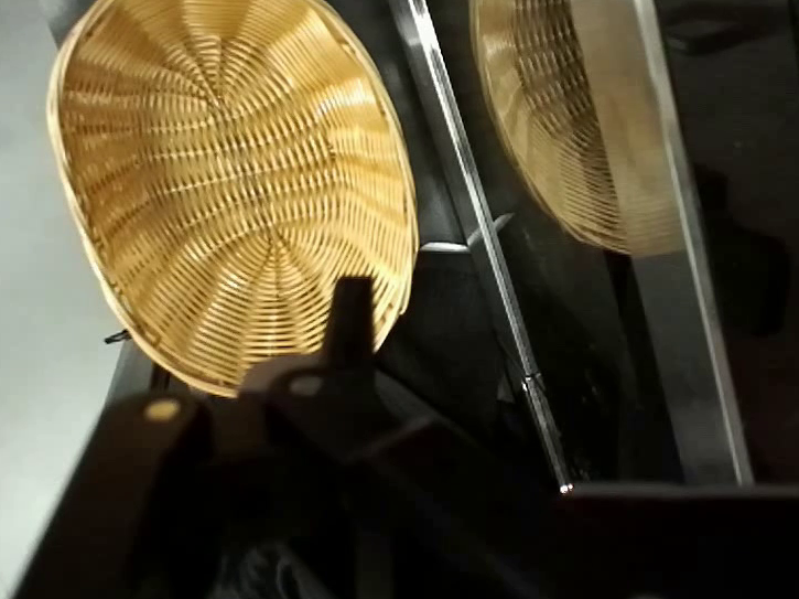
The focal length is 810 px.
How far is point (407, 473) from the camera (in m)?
0.090
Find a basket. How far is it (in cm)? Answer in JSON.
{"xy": [229, 161], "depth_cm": 44.6}
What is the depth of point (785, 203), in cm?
16.0
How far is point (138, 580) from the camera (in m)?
0.080
